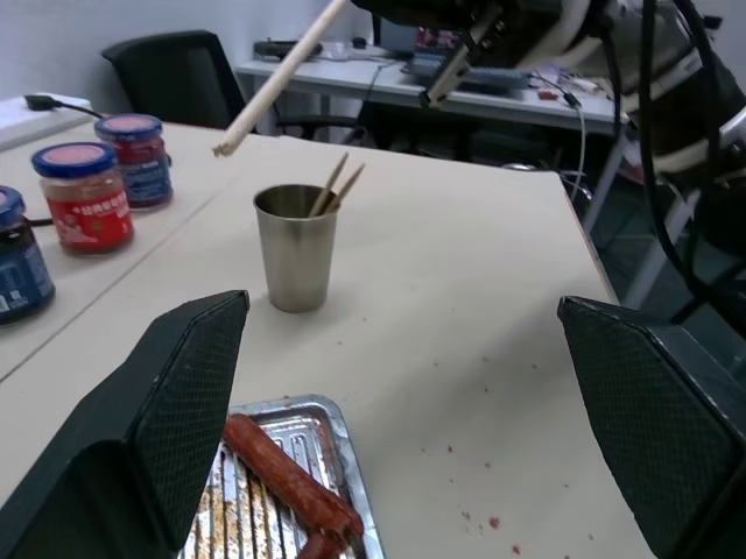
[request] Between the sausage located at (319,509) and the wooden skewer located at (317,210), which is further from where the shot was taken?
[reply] Between the sausage located at (319,509) and the wooden skewer located at (317,210), the one that lies farther from the camera is the wooden skewer.
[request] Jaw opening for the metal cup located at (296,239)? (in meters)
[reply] The estimated width of the metal cup located at (296,239) is 0.052 m.
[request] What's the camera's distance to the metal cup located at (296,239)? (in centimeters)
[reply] Along the camera's viewing axis, the metal cup located at (296,239) is 32.5 cm out.
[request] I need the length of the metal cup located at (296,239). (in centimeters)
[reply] Based on the photo, the length of the metal cup located at (296,239) is estimated at 9.9 cm.
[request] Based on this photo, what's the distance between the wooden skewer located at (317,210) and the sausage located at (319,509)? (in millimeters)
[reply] The distance separating the wooden skewer located at (317,210) and the sausage located at (319,509) is roughly 209 mm.
